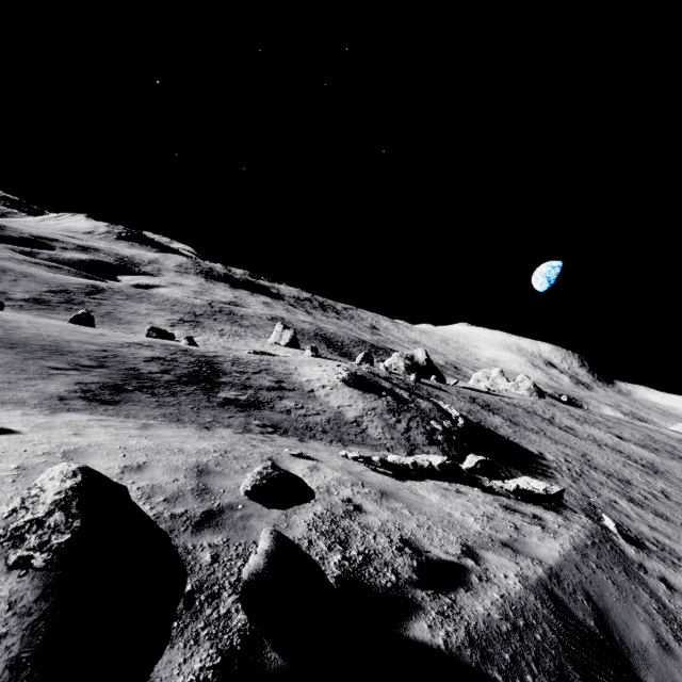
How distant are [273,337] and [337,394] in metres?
45.0

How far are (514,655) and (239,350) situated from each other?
45.8 m

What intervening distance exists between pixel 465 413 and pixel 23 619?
146 ft

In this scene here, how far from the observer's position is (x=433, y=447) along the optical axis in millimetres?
23797

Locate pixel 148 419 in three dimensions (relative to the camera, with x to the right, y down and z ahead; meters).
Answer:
(-6.10, 2.49, 10.82)

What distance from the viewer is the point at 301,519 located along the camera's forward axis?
18.5ft

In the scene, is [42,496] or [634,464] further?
[634,464]

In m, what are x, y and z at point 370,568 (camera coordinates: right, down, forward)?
(0.39, 3.04, 4.55)

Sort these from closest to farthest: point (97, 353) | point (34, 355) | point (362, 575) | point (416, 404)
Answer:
point (362, 575), point (34, 355), point (97, 353), point (416, 404)

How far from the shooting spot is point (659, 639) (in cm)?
503

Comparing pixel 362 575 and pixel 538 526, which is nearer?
pixel 362 575

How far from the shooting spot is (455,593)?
4359 mm

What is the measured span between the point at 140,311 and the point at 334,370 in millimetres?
50095

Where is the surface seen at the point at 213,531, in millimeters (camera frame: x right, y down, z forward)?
(-1742, 2602, 4664)

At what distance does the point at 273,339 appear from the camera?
69.2 m

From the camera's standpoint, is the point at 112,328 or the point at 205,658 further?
the point at 112,328

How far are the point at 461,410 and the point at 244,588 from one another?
145ft

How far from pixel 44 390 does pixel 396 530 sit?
11.0 m

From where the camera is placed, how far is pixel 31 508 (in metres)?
2.61

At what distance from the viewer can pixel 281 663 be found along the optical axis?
2.85 m

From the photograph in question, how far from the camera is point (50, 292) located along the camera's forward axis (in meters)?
56.6

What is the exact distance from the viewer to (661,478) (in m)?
40.6

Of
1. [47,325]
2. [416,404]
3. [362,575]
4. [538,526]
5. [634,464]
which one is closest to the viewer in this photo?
[362,575]
